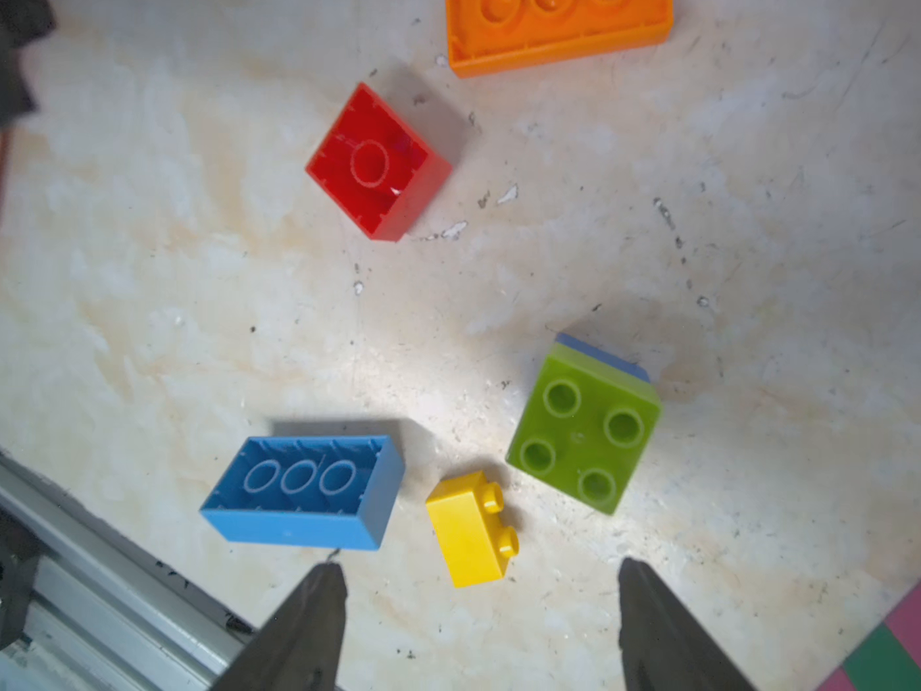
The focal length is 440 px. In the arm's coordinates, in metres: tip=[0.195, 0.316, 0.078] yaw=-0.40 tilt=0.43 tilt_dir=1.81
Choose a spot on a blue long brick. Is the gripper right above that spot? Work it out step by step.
Blue long brick: pixel (303, 489)
Spot straight below the gripper: (534, 449)
Gap right in the picture ~ -0.076 m
Gap up in the picture ~ -0.012 m
Picture right, in the arm's axes = (cos(yaw), sin(yaw)) = (cos(-0.40), sin(-0.40)) = (0.921, -0.389)
Picture up, in the arm's axes = (-sin(yaw), cos(yaw)) = (0.389, 0.921)
Move = gap right * picture right + gap up * picture up = -0.076 * (0.921, -0.389) + (-0.012) * (0.389, 0.921) = (-0.075, 0.019) m
Target = tip + move = (0.195, 0.316) + (-0.075, 0.019) = (0.120, 0.335) m
Distance to move = sqrt((-0.075)**2 + 0.019**2) = 0.077 m
Lined up (within 0.02 m)? 0.077 >= 0.02, so no
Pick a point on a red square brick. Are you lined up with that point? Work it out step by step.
Red square brick: pixel (379, 161)
Spot straight below the gripper: (534, 449)
Gap right in the picture ~ -0.048 m
Gap up in the picture ~ 0.091 m
Picture right, in the arm's axes = (cos(yaw), sin(yaw)) = (cos(-0.40), sin(-0.40)) = (0.921, -0.389)
Picture up, in the arm's axes = (-sin(yaw), cos(yaw)) = (0.389, 0.921)
Move = gap right * picture right + gap up * picture up = -0.048 * (0.921, -0.389) + 0.091 * (0.389, 0.921) = (-0.009, 0.102) m
Target = tip + move = (0.195, 0.316) + (-0.009, 0.102) = (0.186, 0.418) m
Distance to move = sqrt((-0.009)**2 + 0.102**2) = 0.102 m
Lined up (within 0.02 m)? 0.102 >= 0.02, so no
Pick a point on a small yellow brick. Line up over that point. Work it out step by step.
Small yellow brick: pixel (473, 528)
Spot straight below the gripper: (534, 449)
Gap right in the picture ~ -0.018 m
Gap up in the picture ~ -0.022 m
Picture right, in the arm's axes = (cos(yaw), sin(yaw)) = (cos(-0.40), sin(-0.40)) = (0.921, -0.389)
Picture up, in the arm's axes = (-sin(yaw), cos(yaw)) = (0.389, 0.921)
Move = gap right * picture right + gap up * picture up = -0.018 * (0.921, -0.389) + (-0.022) * (0.389, 0.921) = (-0.025, -0.013) m
Target = tip + move = (0.195, 0.316) + (-0.025, -0.013) = (0.170, 0.303) m
Distance to move = sqrt((-0.025)**2 + (-0.013)**2) = 0.028 m
Already lined up (within 0.02 m)? 0.028 >= 0.02, so no
